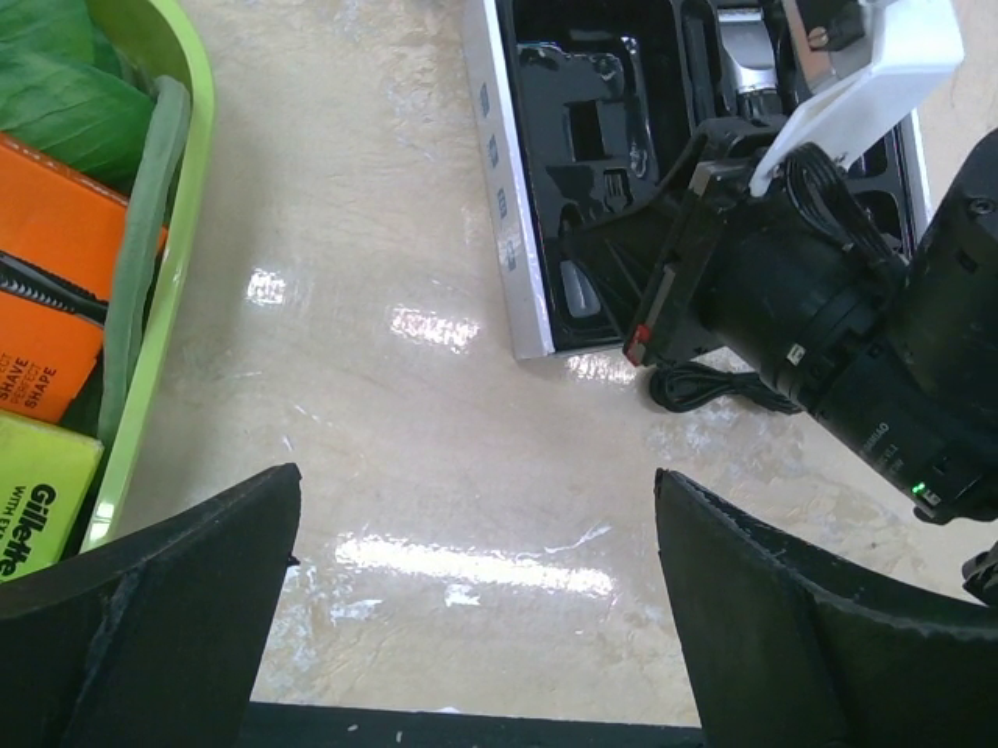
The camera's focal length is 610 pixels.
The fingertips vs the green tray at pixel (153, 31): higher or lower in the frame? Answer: Lower
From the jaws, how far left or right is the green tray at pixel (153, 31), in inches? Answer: Left 5.7 inches
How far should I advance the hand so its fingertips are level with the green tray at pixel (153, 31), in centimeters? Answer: 20.8 centimeters
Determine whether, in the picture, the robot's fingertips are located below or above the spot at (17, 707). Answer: Above
